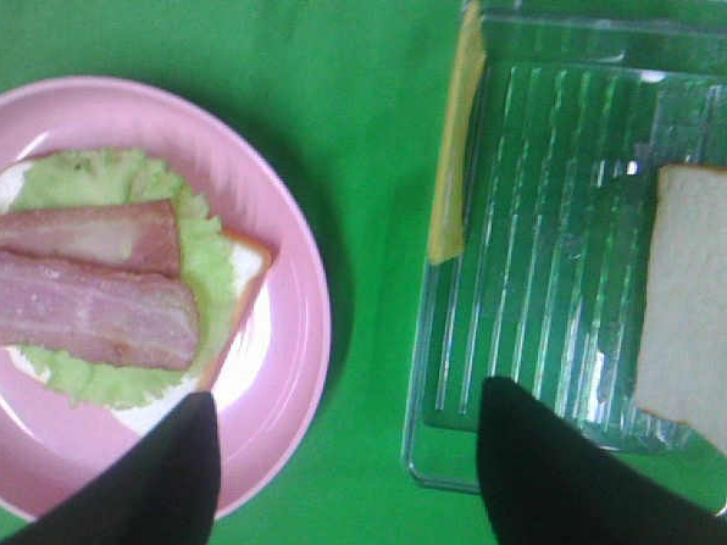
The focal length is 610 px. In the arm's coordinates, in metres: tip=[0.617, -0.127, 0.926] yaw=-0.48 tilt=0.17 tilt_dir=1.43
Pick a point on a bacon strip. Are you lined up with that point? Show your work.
Bacon strip: pixel (118, 317)
Spot straight below the gripper: (360, 277)
Error right in the image ≈ -0.109 m
Error up in the image ≈ -0.016 m
Image right, in the arm's axes = (cos(yaw), sin(yaw)) = (cos(-0.48), sin(-0.48)) = (0.887, -0.462)
Image up, in the arm's axes = (-sin(yaw), cos(yaw)) = (0.462, 0.887)
Move = error right × image right + error up × image up = -0.109 × (0.887, -0.462) + (-0.016) × (0.462, 0.887) = (-0.104, 0.036) m
New position = tip + move = (0.617, -0.127) + (-0.104, 0.036) = (0.513, -0.091) m
Length of the move = √((-0.104)² + 0.036²) = 0.110 m
Lined up (within 0.02 m)? 0.110 ≥ 0.02, so no
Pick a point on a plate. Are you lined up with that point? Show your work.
Plate: pixel (26, 448)
Spot straight below the gripper: (360, 277)
Error right in the image ≈ -0.164 m
Error up in the image ≈ -0.088 m
Image right, in the arm's axes = (cos(yaw), sin(yaw)) = (cos(-0.48), sin(-0.48)) = (0.887, -0.462)
Image up, in the arm's axes = (-sin(yaw), cos(yaw)) = (0.462, 0.887)
Move = error right × image right + error up × image up = -0.164 × (0.887, -0.462) + (-0.088) × (0.462, 0.887) = (-0.186, -0.002) m
New position = tip + move = (0.617, -0.127) + (-0.186, -0.002) = (0.431, -0.129) m
Length of the move = √((-0.186)² + (-0.002)²) = 0.186 m
Lined up (within 0.02 m)? 0.186 ≥ 0.02, so no
